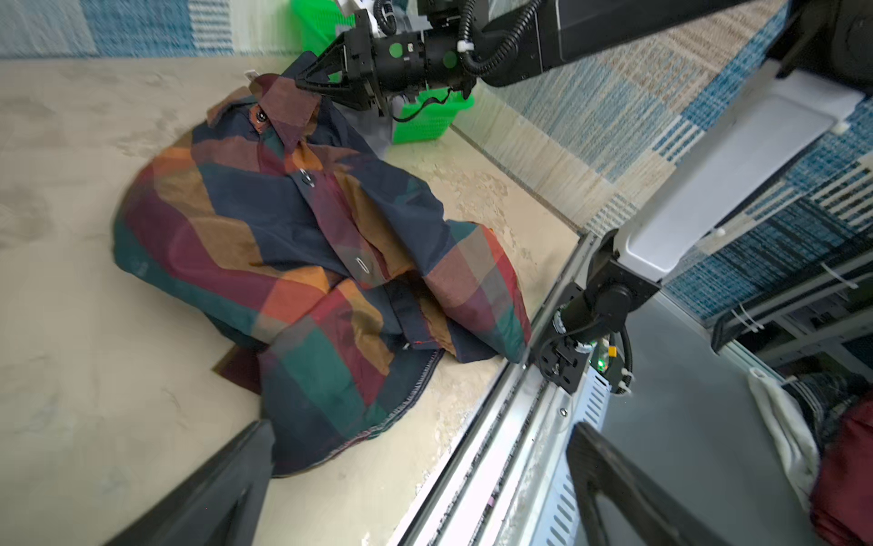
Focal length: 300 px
- the cloth at (301, 240) depth estimate: 29 cm
- lateral correction for the cloth at (301, 240): left
